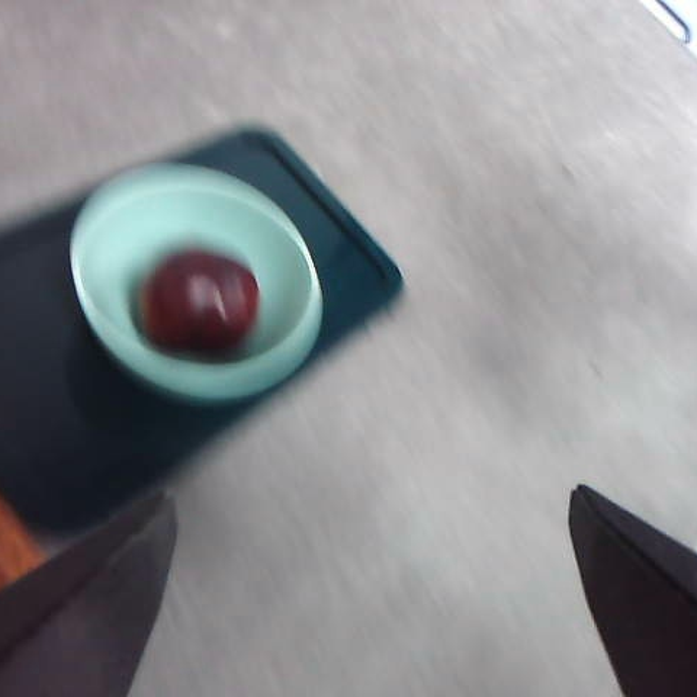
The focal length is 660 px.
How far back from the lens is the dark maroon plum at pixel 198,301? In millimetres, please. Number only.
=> 346
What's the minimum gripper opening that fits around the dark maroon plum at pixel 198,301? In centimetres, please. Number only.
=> 6.1
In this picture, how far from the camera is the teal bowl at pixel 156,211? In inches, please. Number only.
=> 14.5
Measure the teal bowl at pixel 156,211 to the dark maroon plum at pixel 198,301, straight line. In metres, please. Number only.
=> 0.063
